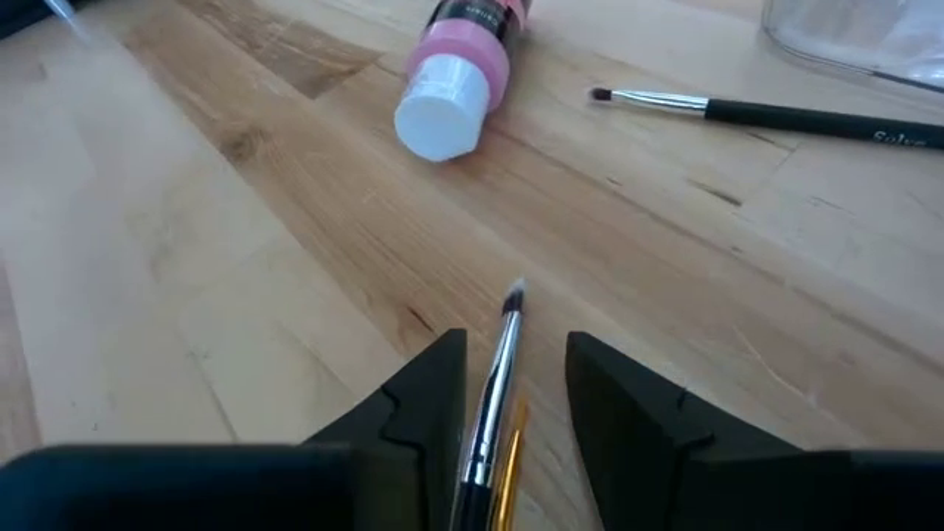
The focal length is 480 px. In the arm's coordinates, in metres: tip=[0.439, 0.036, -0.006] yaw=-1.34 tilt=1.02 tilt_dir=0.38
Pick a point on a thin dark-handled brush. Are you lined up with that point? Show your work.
Thin dark-handled brush: at (508, 320)
Spot straight below the gripper: (524, 365)
Error right in the image ≈ -0.003 m
Error up in the image ≈ 0.012 m
Image right, in the arm's axes = (cos(yaw), sin(yaw)) = (cos(-1.34), sin(-1.34)) = (0.229, -0.973)
Image up, in the arm's axes = (-sin(yaw), cos(yaw)) = (0.973, 0.229)
Move = error right · image right + error up · image up = -0.003 · (0.229, -0.973) + 0.012 · (0.973, 0.229) = (0.011, 0.006) m
Target = tip + move = (0.439, 0.036) + (0.011, 0.006) = (0.450, 0.042) m
Distance to move = √(0.011² + 0.006²) = 0.013 m
Lined up (within 0.02 m)? 0.013 < 0.02, so yes
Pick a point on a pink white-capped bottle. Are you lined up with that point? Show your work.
Pink white-capped bottle: at (460, 67)
Spot straight below the gripper: (524, 365)
Error right in the image ≈ -0.009 m
Error up in the image ≈ 0.087 m
Image right, in the arm's axes = (cos(yaw), sin(yaw)) = (cos(-1.34), sin(-1.34)) = (0.229, -0.973)
Image up, in the arm's axes = (-sin(yaw), cos(yaw)) = (0.973, 0.229)
Move = error right · image right + error up · image up = -0.009 · (0.229, -0.973) + 0.087 · (0.973, 0.229) = (0.083, 0.029) m
Target = tip + move = (0.439, 0.036) + (0.083, 0.029) = (0.522, 0.065) m
Distance to move = √(0.083² + 0.029²) = 0.088 m
Lined up (within 0.02 m)? 0.088 ≥ 0.02, so no
